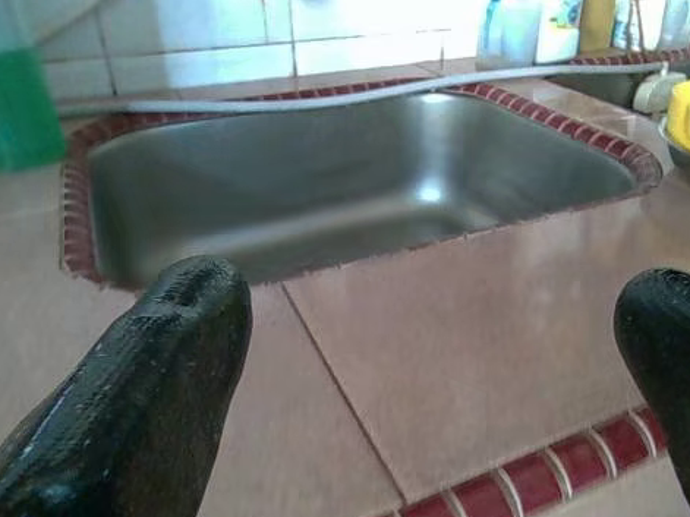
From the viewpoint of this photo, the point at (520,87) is 63.5 cm away.
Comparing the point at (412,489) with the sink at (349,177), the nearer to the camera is the point at (412,489).
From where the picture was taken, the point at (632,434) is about 21.4 cm away.
